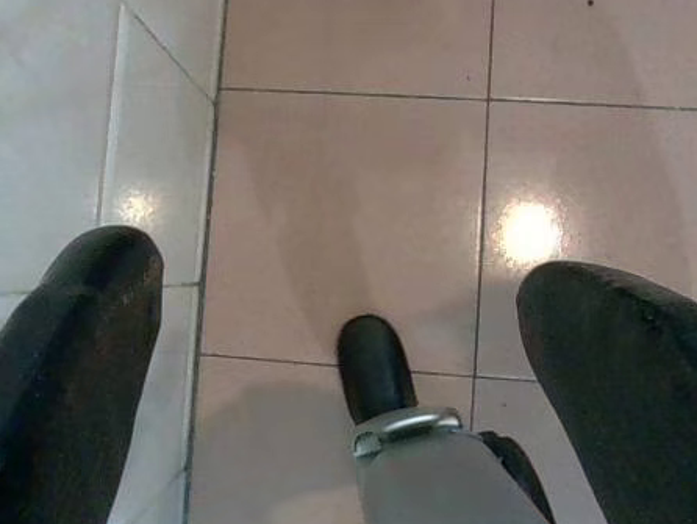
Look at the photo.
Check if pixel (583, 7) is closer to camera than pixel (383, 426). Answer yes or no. no
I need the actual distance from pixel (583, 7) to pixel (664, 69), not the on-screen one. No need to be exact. 11 centimeters
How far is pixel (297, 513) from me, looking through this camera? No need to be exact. 68 centimeters
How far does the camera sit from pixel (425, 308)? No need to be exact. 67 centimeters
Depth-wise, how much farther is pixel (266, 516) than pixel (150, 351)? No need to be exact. 58 centimeters
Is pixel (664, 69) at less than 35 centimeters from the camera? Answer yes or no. no
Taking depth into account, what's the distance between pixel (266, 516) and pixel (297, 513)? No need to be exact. 3 centimeters
